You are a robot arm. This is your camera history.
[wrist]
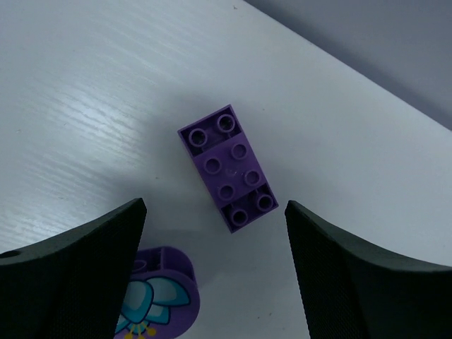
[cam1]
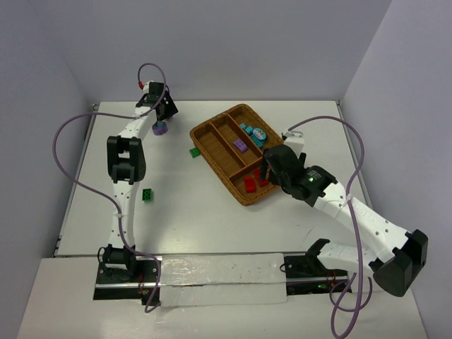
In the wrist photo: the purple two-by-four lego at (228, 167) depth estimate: 14.2 cm
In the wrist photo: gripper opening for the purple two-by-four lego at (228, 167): 3.0 cm
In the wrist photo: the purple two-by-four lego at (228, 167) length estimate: 6.1 cm
